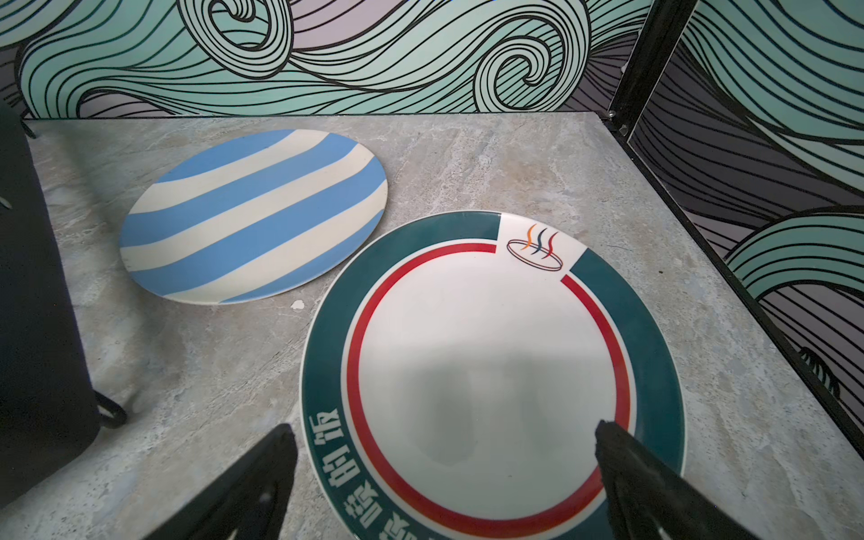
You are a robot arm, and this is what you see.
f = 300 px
The lateral correction needed for the blue-striped plate seen at x=259, y=212 is to the left.
Along the tool axis, the blue-striped plate seen at x=259, y=212 sits beyond the tool tip by 18.4 centimetres.
